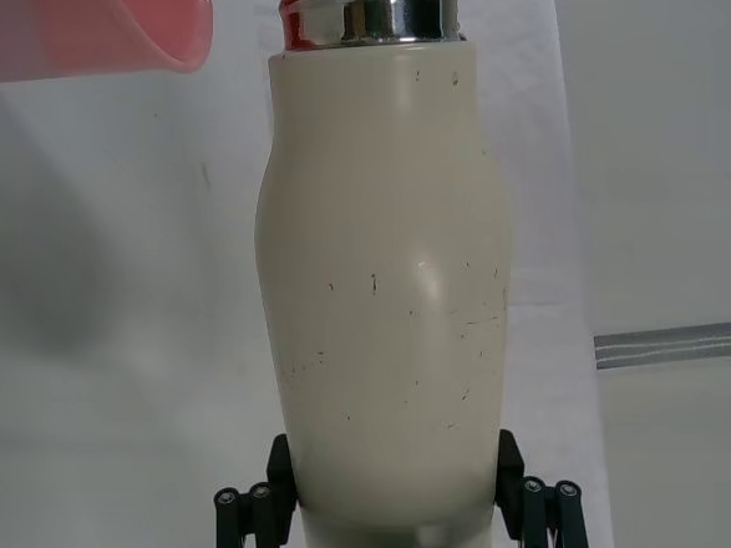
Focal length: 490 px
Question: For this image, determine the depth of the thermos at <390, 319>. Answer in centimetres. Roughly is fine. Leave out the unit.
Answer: 11

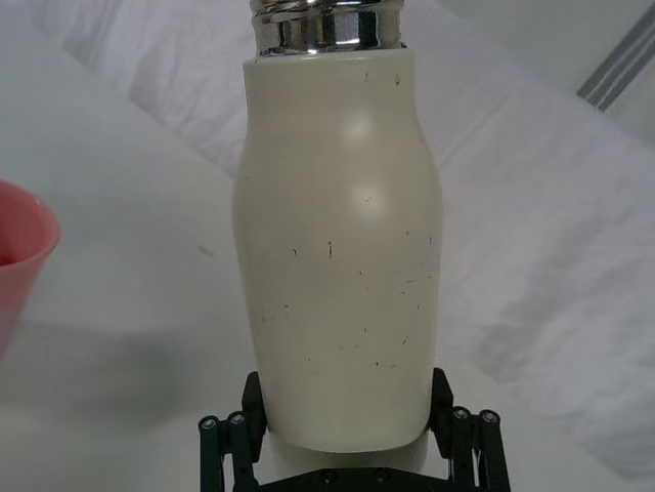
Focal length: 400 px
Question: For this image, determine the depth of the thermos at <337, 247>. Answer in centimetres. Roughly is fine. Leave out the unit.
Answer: 11

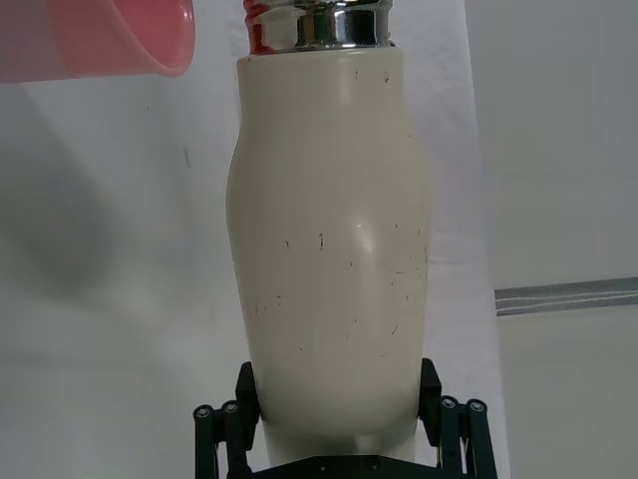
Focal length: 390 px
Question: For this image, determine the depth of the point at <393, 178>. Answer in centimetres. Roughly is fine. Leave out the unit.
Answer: 11

